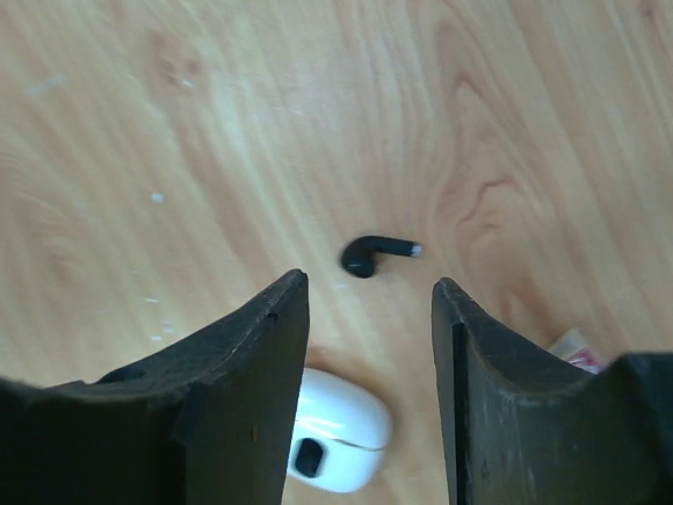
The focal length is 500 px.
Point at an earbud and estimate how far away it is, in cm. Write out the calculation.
Pixel: (357, 261)
Opposite edges: (342, 266), (403, 240)
Size in the image = √((403 − 342)² + (266 − 240)²) = 66 px
True size ≈ 2.6 cm
Distance from the camera = focal length × true size ÷ size in the image = 500 × 2.6 ÷ 66 = 19.7 cm
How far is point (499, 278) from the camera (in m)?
0.196
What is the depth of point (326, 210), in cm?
20.4
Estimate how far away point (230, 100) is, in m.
0.203
